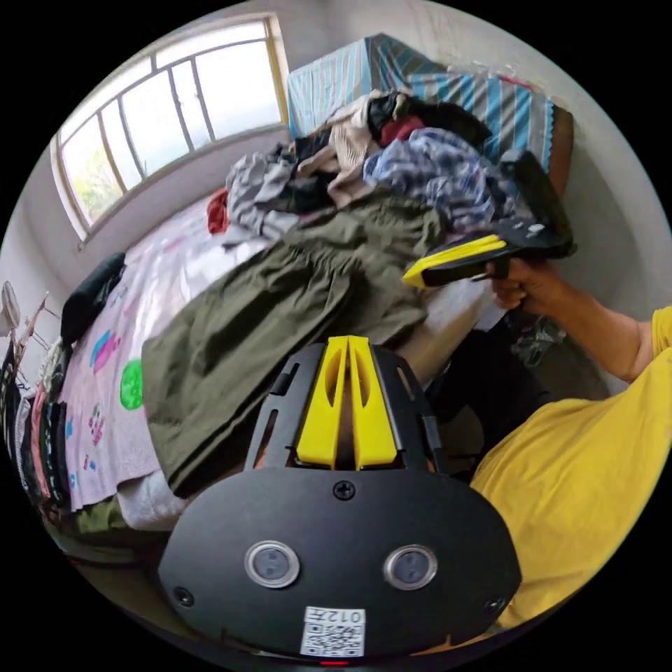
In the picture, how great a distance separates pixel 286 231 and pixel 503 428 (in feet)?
2.217

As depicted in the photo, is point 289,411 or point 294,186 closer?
point 289,411

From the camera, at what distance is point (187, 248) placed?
58.0 centimetres

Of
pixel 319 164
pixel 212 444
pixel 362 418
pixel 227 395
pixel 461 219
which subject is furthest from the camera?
pixel 319 164

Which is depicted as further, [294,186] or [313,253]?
[294,186]

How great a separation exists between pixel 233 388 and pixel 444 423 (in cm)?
89.0

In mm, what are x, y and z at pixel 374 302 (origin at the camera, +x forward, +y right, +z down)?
(271, 51, -57)

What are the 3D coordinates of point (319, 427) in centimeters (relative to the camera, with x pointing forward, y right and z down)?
(7.1, -0.7, 3.2)

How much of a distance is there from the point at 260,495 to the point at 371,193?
1.952 ft

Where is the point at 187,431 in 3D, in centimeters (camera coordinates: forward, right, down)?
(18.8, -18.9, 11.1)

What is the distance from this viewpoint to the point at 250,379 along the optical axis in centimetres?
21.2

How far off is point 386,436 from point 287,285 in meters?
0.282

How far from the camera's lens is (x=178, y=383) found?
0.231 m

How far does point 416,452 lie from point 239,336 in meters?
0.279

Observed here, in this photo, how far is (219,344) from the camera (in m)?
0.264

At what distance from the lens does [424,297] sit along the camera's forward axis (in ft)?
0.947

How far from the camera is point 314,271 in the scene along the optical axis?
11.88 inches

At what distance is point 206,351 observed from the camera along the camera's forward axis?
0.257m

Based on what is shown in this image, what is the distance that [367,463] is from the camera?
60 millimetres

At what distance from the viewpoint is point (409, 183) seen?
408 millimetres

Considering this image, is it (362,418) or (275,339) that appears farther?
(275,339)

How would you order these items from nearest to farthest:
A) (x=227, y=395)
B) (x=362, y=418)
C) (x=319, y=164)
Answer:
(x=362, y=418), (x=227, y=395), (x=319, y=164)

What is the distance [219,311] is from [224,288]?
0.054 metres
